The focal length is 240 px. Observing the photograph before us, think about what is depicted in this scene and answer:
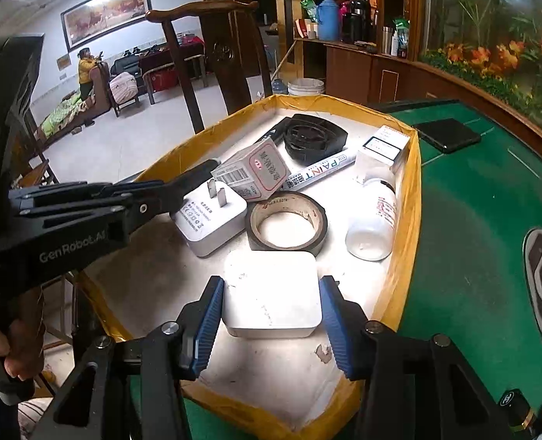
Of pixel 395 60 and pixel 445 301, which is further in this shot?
pixel 395 60

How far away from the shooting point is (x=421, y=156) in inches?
9.98

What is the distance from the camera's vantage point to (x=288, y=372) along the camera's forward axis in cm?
11.4

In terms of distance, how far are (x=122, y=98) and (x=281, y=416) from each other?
3.69m

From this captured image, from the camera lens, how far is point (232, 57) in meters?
0.65

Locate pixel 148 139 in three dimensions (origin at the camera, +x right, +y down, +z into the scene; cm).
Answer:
(-121.2, -79.2, 203.1)

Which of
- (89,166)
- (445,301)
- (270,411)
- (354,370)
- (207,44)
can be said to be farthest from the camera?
(89,166)

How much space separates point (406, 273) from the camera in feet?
0.35

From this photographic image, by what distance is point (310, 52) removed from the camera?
1630 mm

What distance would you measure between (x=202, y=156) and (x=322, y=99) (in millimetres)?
156

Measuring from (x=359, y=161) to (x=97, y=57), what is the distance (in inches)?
182.59

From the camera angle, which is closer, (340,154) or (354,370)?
(354,370)

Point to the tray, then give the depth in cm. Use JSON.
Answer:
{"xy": [409, 199], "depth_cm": 15.6}

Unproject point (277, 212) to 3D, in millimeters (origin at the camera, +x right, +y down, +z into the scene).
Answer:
(5, -6, 192)

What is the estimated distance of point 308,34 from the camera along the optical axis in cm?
142.0

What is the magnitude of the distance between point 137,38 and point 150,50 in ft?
3.65

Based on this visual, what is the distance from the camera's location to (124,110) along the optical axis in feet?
9.28

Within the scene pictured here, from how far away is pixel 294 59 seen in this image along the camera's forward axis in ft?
5.81

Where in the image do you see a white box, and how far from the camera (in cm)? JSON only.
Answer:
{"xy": [271, 299], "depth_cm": 11.3}
